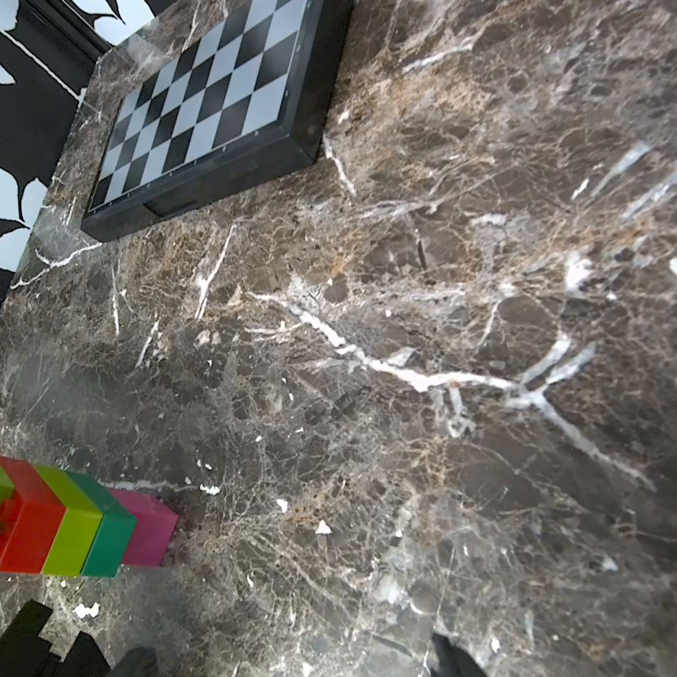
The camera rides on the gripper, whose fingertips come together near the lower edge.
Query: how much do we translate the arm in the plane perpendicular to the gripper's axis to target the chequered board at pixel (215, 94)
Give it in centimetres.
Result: Left 5.9 cm, up 12.6 cm
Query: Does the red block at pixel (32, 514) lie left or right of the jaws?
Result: Left
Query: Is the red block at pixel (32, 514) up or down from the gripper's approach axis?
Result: Down
